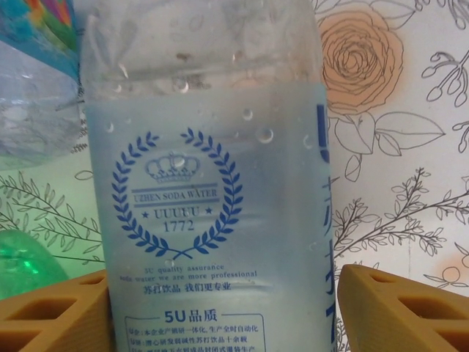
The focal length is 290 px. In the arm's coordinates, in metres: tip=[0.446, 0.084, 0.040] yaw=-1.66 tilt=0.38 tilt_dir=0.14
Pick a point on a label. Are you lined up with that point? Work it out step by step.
Label: at (38, 27)
Going straight down, the gripper lands at: (237, 280)
Offset right in the picture ≈ -0.050 m
Offset up in the picture ≈ 0.075 m
Picture right, in the arm's axes = (cos(yaw), sin(yaw)) = (cos(-1.66), sin(-1.66)) = (-0.089, -0.996)
Picture up, in the arm's axes = (-sin(yaw), cos(yaw)) = (0.996, -0.089)
Move = offset right × picture right + offset up × picture up = -0.050 × (-0.089, -0.996) + 0.075 × (0.996, -0.089) = (0.079, 0.043) m
Target = tip + move = (0.446, 0.084) + (0.079, 0.043) = (0.525, 0.127) m
Distance to move = √(0.079² + 0.043²) = 0.090 m
Lined up (within 0.02 m)? 0.090 ≥ 0.02, so no
